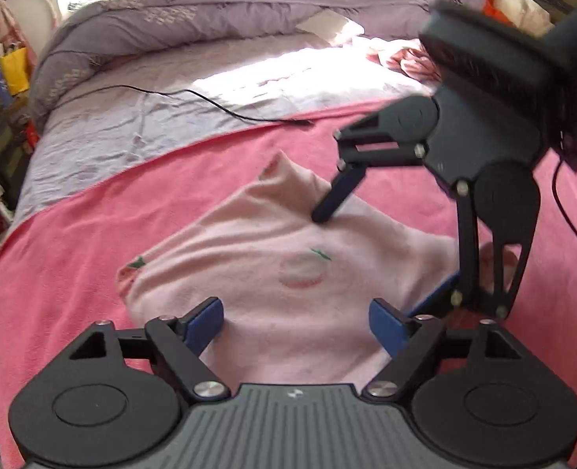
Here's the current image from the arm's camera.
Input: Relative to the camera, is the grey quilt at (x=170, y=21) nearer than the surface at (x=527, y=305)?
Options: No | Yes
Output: No
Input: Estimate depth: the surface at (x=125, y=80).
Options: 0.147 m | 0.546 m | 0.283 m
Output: 0.546 m
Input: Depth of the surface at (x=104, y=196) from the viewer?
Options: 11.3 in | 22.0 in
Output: 11.3 in
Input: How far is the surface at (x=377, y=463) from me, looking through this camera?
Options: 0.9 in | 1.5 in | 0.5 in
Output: 1.5 in
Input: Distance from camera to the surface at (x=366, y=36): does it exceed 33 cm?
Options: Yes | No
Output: Yes
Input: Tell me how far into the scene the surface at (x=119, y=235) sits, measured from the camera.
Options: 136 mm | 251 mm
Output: 251 mm
